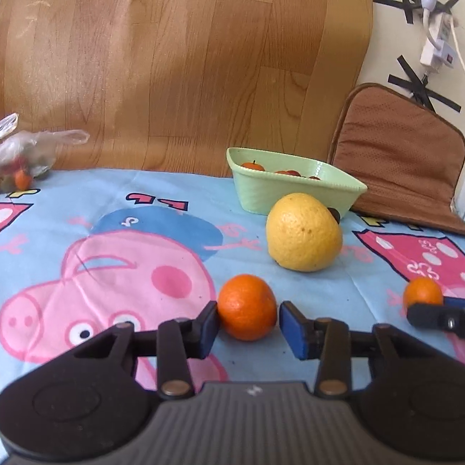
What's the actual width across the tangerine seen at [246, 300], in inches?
~1.2 inches
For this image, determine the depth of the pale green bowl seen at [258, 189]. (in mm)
~282 millimetres
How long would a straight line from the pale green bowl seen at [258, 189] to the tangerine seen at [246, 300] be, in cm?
~17.2 centimetres
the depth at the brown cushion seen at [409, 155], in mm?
~464 millimetres
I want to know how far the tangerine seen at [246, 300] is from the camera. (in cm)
~13.4 centimetres
